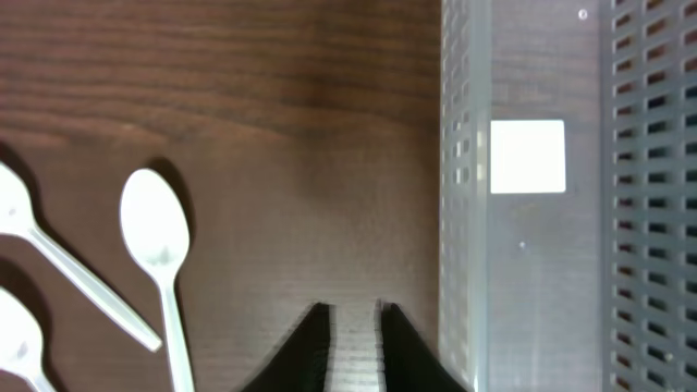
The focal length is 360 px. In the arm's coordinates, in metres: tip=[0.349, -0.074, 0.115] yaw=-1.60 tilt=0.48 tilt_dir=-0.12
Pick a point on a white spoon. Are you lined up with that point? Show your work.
White spoon: pixel (20, 330)
Spot straight below the gripper: (339, 255)
Offset right in the image ≈ -0.190 m
Offset up in the image ≈ -0.046 m
Image right, in the arm's axes = (cos(yaw), sin(yaw)) = (cos(-1.60), sin(-1.60)) = (-0.029, -1.000)
Image up, in the arm's axes = (-sin(yaw), cos(yaw)) = (1.000, -0.029)
Move = offset right × image right + offset up × image up = -0.190 × (-0.029, -1.000) + (-0.046) × (1.000, -0.029) = (-0.040, 0.191) m
Goal = tip + move = (0.349, -0.074) + (-0.040, 0.191) = (0.309, 0.117) m
Length of the move = √((-0.040)² + 0.191²) = 0.195 m
Lined up (within 0.02 m)? 0.195 ≥ 0.02, so no
